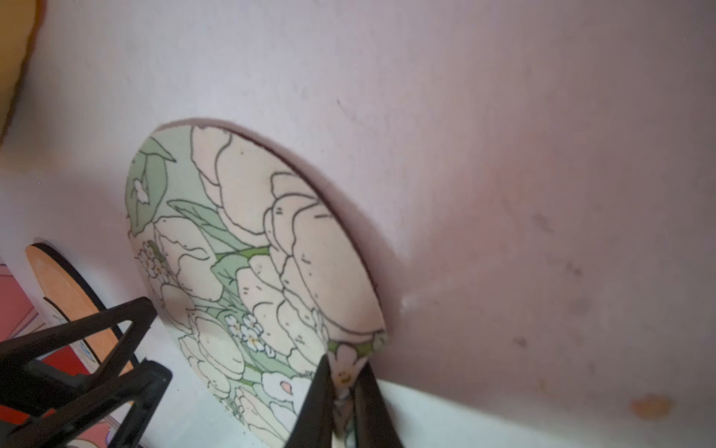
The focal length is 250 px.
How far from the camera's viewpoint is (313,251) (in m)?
0.082

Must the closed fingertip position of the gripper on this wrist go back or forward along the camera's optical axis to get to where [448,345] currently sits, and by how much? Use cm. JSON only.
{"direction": "back", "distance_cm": 2.1}

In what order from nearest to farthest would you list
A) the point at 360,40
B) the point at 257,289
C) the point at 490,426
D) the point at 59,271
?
the point at 360,40 → the point at 490,426 → the point at 257,289 → the point at 59,271

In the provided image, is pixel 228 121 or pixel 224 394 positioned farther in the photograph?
pixel 224 394

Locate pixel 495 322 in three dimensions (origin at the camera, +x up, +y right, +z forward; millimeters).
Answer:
(-24, 38, 65)

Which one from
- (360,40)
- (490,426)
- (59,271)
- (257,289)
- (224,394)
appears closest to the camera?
(360,40)

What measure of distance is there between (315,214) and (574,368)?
0.075 meters

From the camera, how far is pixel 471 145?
0.175 ft

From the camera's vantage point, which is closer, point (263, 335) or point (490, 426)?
point (490, 426)

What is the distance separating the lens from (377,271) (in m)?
0.077

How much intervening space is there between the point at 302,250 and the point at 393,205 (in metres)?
0.035

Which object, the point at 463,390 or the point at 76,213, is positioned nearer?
the point at 463,390

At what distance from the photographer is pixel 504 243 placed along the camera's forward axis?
57mm

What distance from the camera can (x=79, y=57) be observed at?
10.8 cm

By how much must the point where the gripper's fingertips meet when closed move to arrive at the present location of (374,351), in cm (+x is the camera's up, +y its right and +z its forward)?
(1.0, 0.8, -1.0)

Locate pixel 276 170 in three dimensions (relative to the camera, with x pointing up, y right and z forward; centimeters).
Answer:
(1.5, -2.2, 7.7)

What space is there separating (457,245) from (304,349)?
0.075 metres

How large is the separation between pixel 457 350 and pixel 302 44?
88 millimetres

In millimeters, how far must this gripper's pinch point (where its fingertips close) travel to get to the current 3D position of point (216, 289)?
72

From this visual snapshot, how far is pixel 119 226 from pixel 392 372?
177 mm

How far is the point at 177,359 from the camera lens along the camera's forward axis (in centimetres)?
19.4

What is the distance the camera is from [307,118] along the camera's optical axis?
68 mm

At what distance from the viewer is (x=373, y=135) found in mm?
62

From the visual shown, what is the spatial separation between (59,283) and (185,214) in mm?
296

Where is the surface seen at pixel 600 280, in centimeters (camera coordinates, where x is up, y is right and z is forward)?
(-1.1, 5.2, 5.1)

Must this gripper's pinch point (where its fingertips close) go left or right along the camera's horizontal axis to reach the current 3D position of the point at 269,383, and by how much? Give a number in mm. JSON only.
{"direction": "left", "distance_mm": 42}

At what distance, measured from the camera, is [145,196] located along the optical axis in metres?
0.119
